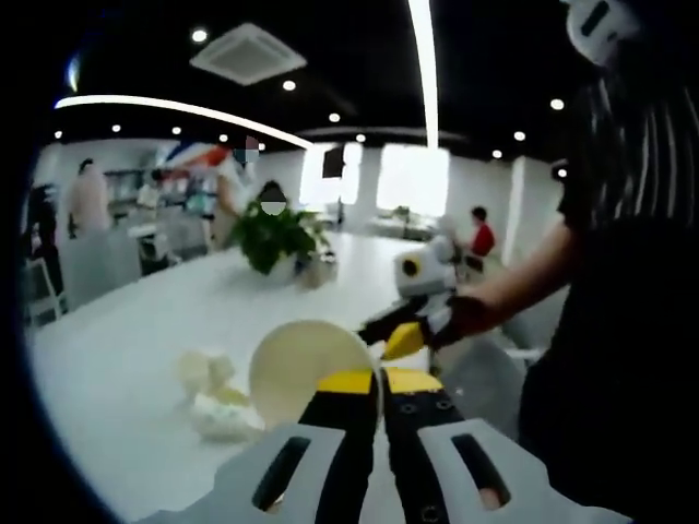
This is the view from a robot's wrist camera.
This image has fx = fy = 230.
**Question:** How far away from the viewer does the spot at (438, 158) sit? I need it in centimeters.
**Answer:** ~473.8 cm

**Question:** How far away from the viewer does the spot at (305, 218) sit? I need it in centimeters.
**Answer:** ~79.4 cm

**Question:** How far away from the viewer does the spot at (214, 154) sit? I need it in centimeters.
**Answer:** ~385.9 cm

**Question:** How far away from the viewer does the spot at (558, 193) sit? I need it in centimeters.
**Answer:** ~353.5 cm

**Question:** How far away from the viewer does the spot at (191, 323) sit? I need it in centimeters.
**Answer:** ~48.3 cm

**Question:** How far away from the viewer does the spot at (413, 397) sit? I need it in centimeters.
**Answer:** ~8.1 cm

